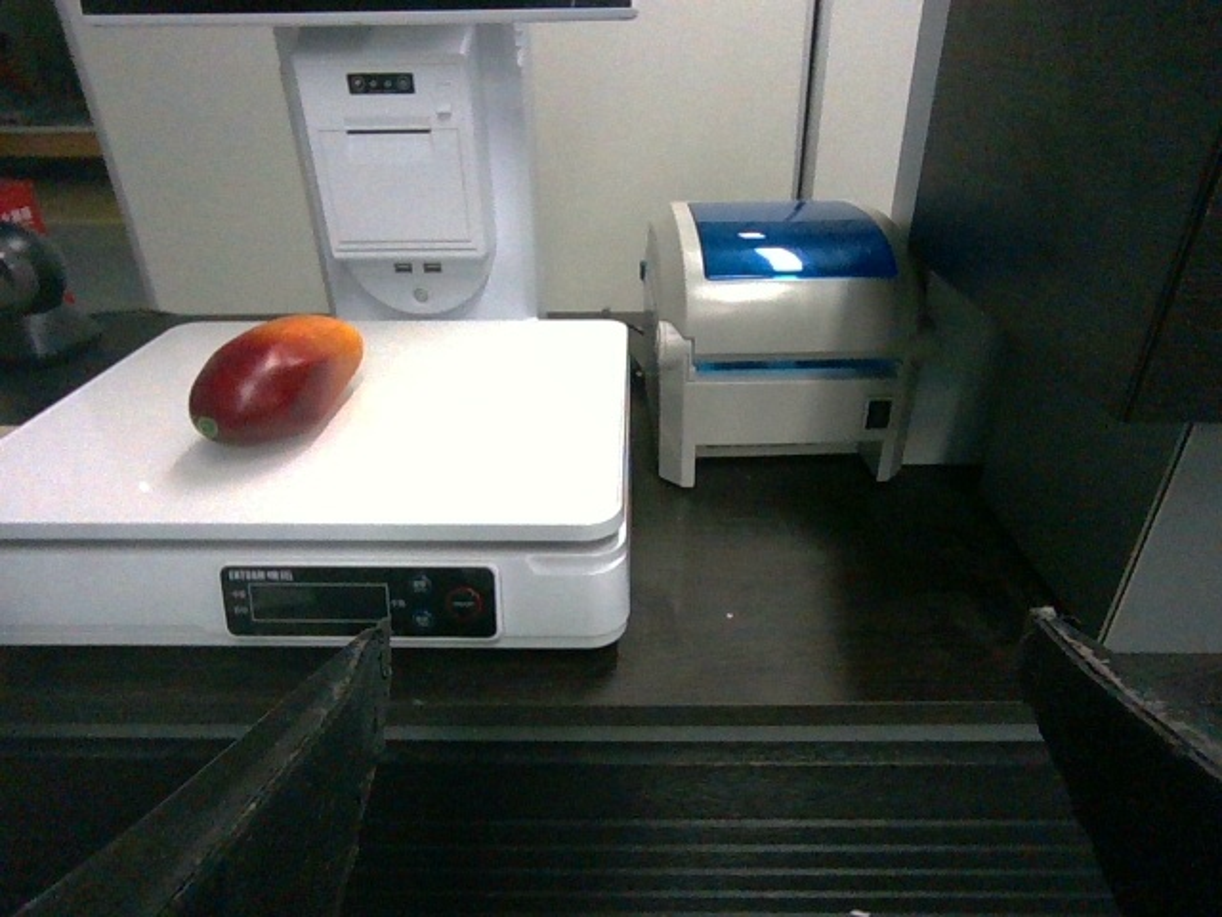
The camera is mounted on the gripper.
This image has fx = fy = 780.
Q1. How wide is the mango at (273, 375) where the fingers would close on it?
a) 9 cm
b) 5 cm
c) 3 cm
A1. a) 9 cm

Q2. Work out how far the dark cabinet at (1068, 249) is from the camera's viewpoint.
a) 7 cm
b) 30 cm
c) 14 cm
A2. b) 30 cm

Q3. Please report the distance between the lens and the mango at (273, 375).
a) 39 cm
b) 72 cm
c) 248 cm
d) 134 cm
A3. a) 39 cm

